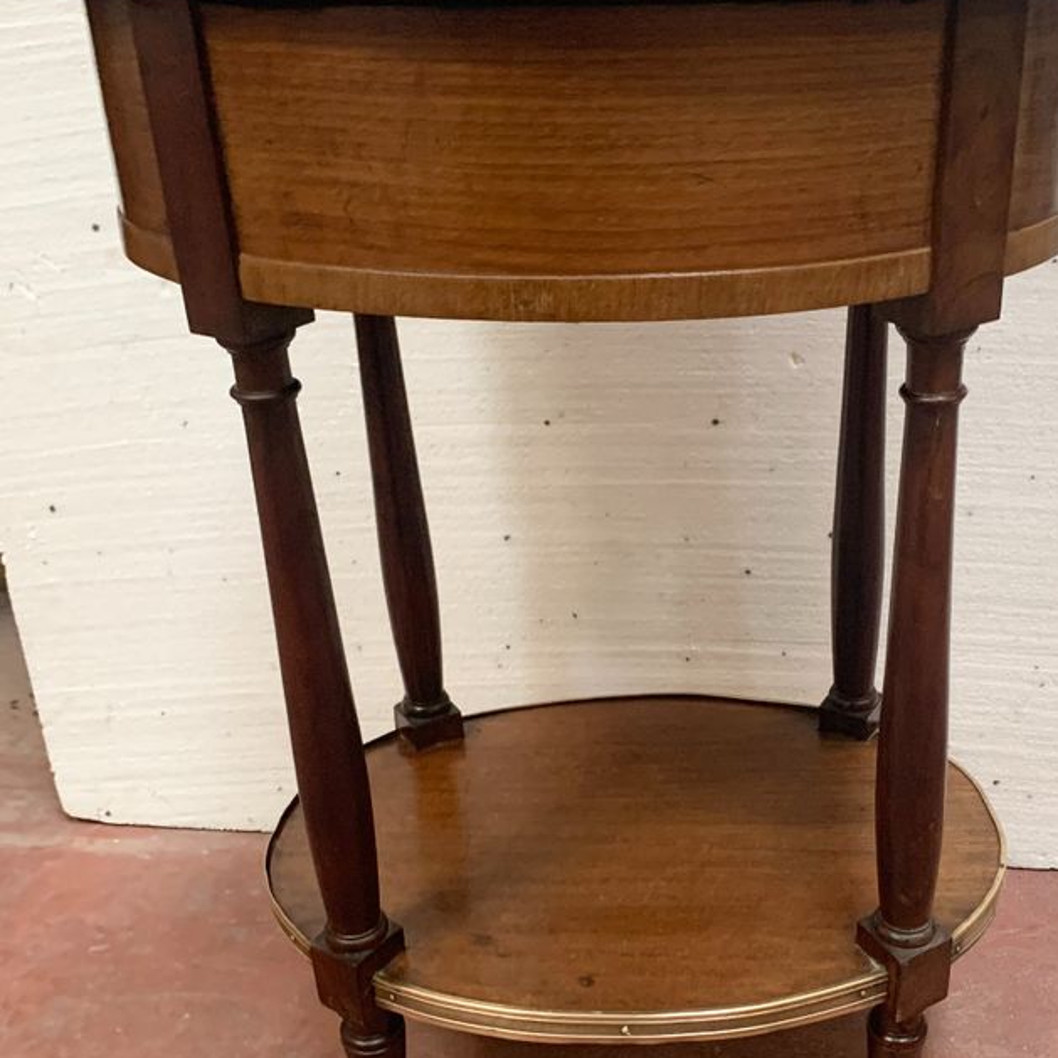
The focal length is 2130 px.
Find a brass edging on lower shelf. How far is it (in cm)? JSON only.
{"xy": [665, 1021], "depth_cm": 113.1}
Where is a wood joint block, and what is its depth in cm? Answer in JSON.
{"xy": [909, 968], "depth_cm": 114.1}
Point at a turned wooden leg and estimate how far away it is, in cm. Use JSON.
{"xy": [325, 752], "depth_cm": 110.5}
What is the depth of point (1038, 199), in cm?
100.4
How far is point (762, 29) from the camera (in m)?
0.917
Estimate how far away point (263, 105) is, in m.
0.953
